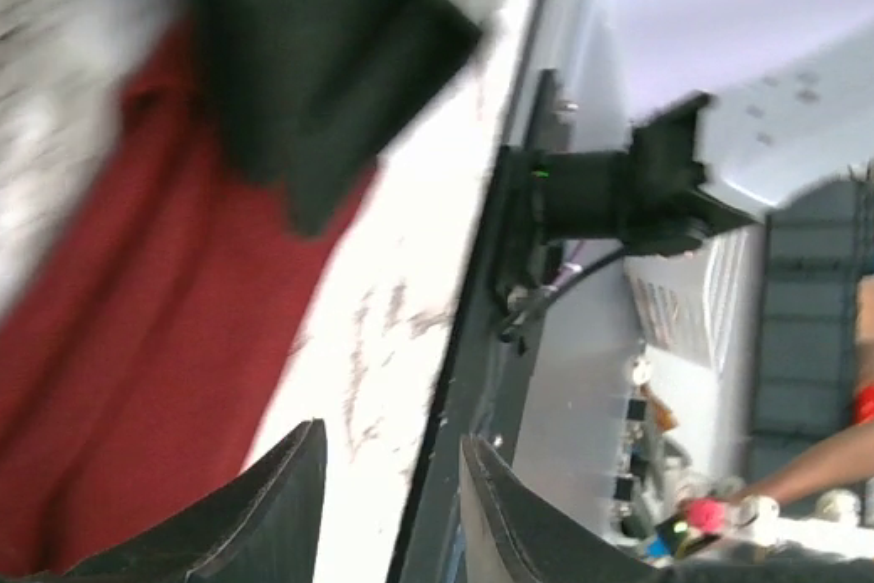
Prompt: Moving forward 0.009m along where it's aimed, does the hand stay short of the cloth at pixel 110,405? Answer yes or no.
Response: yes

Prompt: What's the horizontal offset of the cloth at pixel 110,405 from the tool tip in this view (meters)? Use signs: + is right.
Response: -0.075

